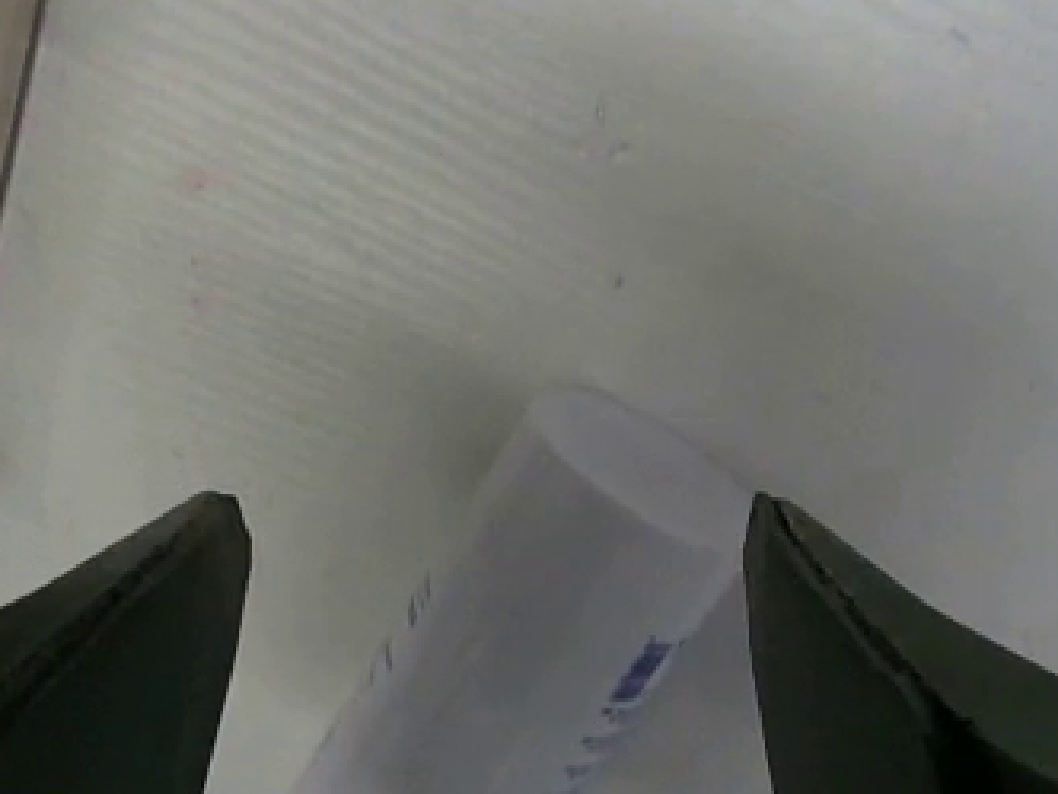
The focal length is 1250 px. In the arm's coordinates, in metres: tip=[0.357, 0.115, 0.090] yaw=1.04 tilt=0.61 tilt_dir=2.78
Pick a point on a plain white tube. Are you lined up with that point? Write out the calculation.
Plain white tube: at (482, 715)
Where the gripper would land if lowered vertically: (563, 357)
Gap right in the image ≈ -0.009 m
Gap up in the image ≈ -0.050 m
Image right, in the arm's axes = (cos(yaw), sin(yaw)) = (cos(1.04), sin(1.04)) = (0.506, 0.862)
Image up, in the arm's axes = (-sin(yaw), cos(yaw)) = (-0.862, 0.506)
Move = gap right × image right + gap up × image up = -0.009 × (0.506, 0.862) + (-0.050) × (-0.862, 0.506) = (0.039, -0.033) m
Goal = tip + move = (0.357, 0.115) + (0.039, -0.033) = (0.396, 0.082) m
Distance to move = √(0.039² + (-0.033)²) = 0.051 m
Lined up (within 0.02 m)? 0.051 ≥ 0.02, so no
